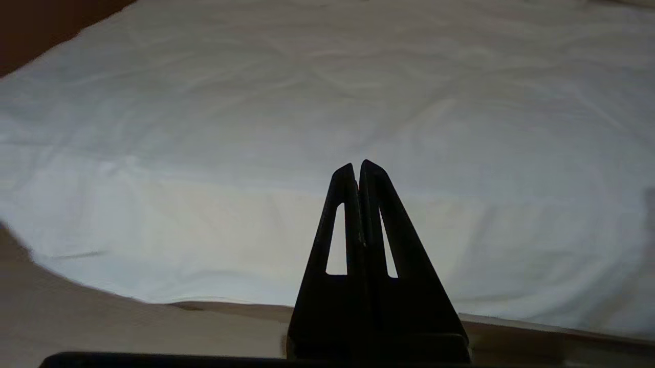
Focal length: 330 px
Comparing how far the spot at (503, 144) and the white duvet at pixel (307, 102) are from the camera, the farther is the white duvet at pixel (307, 102).
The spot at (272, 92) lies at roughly 47.0 cm from the camera.
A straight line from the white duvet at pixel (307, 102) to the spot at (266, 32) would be 27.8 cm long.
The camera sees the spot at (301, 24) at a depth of 66.8 cm.
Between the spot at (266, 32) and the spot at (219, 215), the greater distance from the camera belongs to the spot at (266, 32).
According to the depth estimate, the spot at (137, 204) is 44.3 cm from the camera.
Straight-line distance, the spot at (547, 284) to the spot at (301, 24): 61.3 cm.
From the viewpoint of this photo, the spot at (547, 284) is 41.1 cm away.
